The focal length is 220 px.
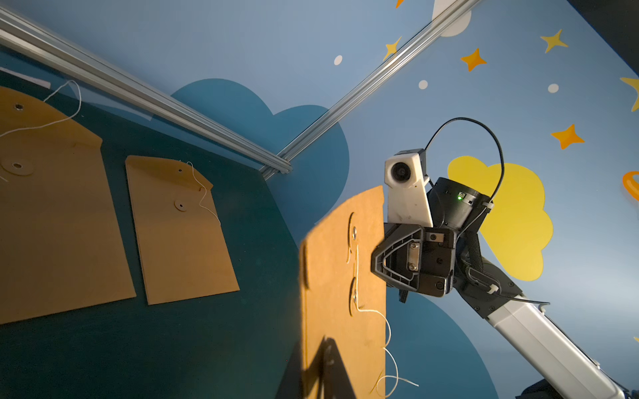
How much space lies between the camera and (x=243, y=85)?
508 mm

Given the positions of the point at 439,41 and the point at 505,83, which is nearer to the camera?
the point at 505,83

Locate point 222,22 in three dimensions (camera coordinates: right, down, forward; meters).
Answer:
(-0.161, -0.316, 0.386)

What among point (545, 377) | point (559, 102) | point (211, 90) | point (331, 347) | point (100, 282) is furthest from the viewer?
point (559, 102)

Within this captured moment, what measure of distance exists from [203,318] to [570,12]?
102.6 centimetres

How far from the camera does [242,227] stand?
0.547m

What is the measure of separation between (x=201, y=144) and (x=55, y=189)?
310 mm

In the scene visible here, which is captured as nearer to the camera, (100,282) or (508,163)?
(100,282)

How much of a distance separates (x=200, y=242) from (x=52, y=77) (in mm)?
302

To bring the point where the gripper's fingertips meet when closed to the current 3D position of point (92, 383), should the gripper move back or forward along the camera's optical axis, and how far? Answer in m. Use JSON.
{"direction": "forward", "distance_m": 0.127}

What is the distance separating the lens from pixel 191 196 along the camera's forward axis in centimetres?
45.4

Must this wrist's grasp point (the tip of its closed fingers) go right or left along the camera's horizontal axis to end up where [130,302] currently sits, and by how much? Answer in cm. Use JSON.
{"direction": "left", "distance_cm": 23.4}

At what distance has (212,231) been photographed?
1.495 feet

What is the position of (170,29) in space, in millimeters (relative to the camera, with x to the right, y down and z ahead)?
(-233, -284, 360)

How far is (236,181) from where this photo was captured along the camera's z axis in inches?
24.56

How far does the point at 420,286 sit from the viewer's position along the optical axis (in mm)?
234

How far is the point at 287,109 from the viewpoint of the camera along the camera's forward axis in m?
0.639

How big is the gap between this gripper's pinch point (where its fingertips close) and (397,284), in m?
0.157

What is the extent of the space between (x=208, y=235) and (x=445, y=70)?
0.751 meters

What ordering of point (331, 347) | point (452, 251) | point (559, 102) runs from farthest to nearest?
point (559, 102) → point (452, 251) → point (331, 347)

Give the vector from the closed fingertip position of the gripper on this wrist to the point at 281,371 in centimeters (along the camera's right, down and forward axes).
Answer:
(-6.6, 22.9, 33.8)

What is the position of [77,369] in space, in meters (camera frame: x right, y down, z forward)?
(-0.235, 0.140, 0.219)

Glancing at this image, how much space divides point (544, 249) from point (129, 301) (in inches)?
33.66

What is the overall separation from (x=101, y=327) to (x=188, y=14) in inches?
16.94

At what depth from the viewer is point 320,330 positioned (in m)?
0.088

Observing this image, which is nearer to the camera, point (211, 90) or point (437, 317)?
point (211, 90)

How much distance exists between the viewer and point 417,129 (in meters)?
0.665
